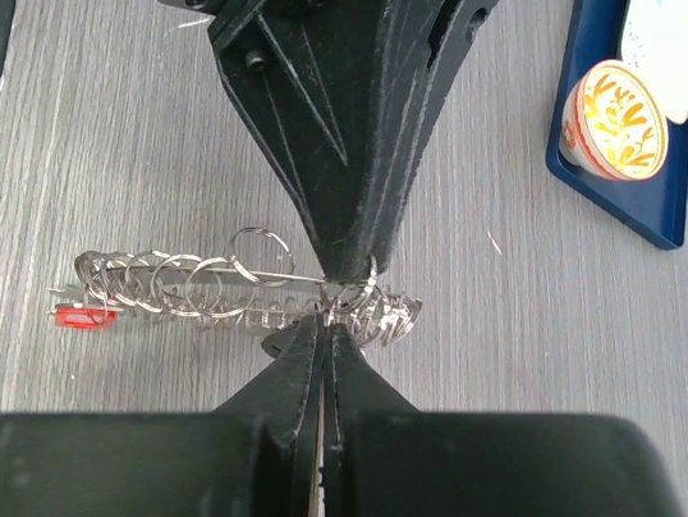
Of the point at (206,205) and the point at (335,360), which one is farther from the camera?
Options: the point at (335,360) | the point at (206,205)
the point at (206,205)
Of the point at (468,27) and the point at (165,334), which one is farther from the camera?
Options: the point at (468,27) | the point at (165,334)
the point at (165,334)
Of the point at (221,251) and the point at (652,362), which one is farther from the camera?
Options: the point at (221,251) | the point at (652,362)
the point at (652,362)
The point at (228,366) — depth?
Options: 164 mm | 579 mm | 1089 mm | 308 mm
308 mm
